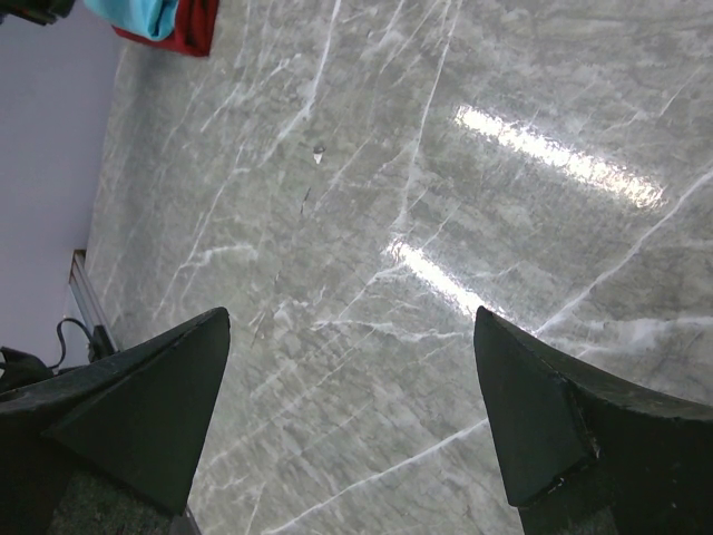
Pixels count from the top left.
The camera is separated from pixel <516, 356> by 106 mm.
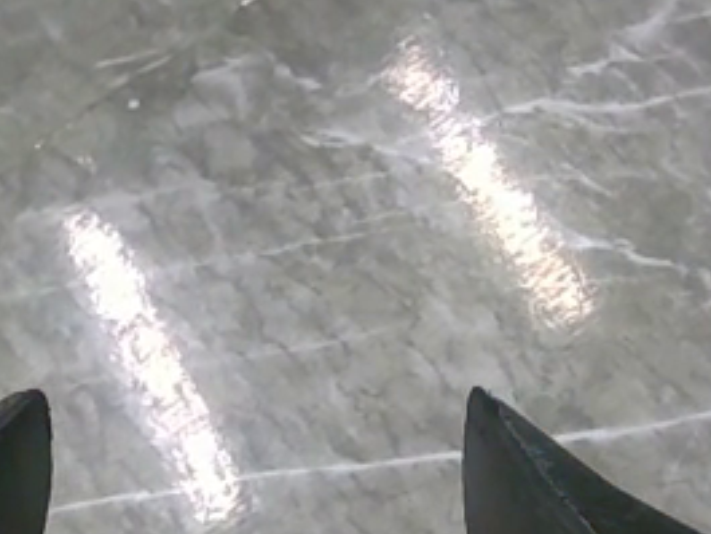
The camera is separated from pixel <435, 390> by 330 mm.
